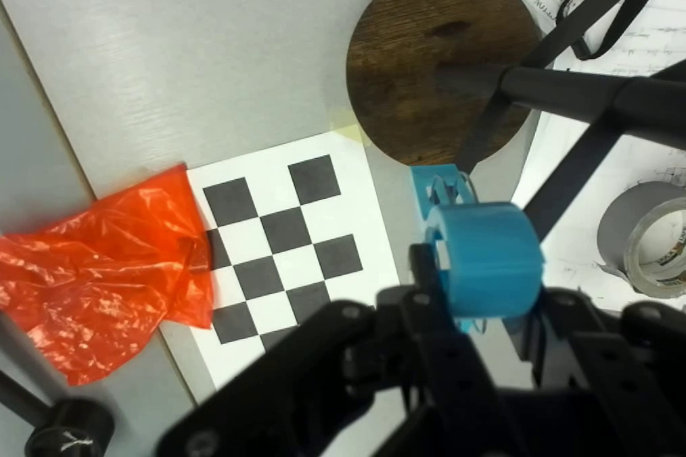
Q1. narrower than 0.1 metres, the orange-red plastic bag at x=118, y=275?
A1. Nope

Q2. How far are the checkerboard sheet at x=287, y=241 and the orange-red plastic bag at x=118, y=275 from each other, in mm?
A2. 153

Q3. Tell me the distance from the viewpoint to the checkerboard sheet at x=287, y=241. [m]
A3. 0.473

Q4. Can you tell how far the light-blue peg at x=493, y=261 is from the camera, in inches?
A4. 5.2

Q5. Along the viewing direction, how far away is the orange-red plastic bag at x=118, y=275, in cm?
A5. 44.9

